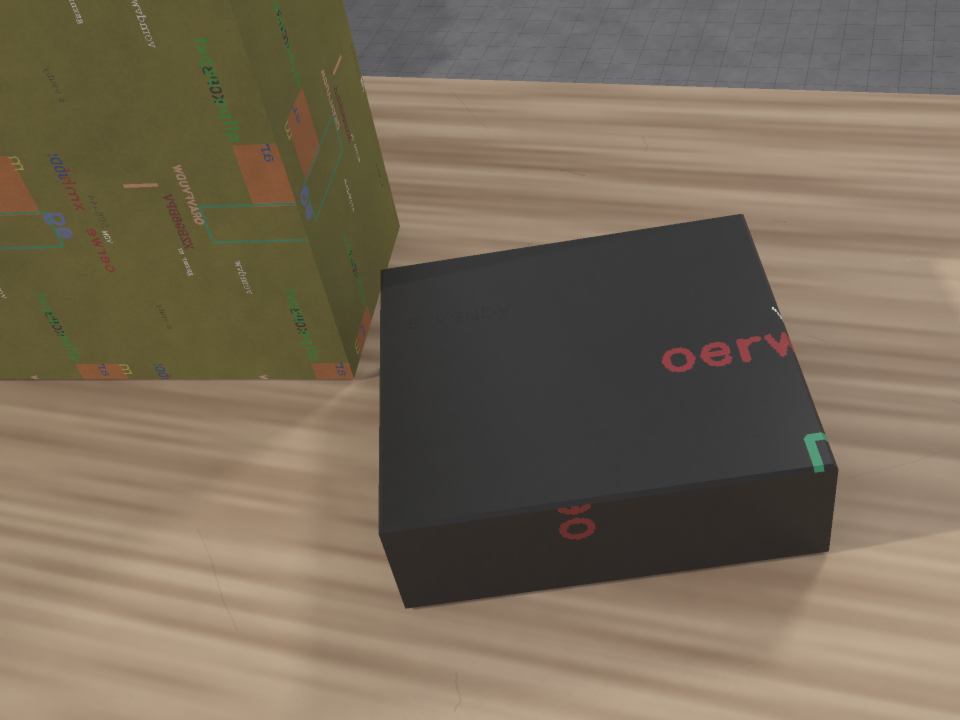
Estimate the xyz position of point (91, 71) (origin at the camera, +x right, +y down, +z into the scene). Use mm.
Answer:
(-73, -54, 211)

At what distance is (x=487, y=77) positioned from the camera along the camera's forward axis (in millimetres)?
2120

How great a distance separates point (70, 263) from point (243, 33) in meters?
0.077

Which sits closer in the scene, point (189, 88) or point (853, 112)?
point (189, 88)

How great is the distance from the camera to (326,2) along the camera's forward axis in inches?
9.65

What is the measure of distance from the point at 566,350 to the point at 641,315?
1.7cm

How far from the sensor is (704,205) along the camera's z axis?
29.0cm

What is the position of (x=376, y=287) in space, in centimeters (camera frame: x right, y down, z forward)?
(-2.6, -1.8, 28.0)

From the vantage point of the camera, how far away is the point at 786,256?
10.68 inches

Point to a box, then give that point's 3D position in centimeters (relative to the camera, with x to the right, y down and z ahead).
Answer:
[593,416], at (2.1, 1.1, 20.9)

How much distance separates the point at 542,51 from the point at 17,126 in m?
2.021

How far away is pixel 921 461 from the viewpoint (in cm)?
22.3

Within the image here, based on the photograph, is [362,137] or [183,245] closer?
[183,245]

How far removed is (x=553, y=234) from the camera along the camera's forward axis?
0.953 ft

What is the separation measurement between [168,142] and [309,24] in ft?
0.132

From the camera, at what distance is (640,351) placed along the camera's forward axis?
22.0 cm

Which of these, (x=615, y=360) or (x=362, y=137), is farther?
(x=362, y=137)

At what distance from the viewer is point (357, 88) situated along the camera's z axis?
0.266 m
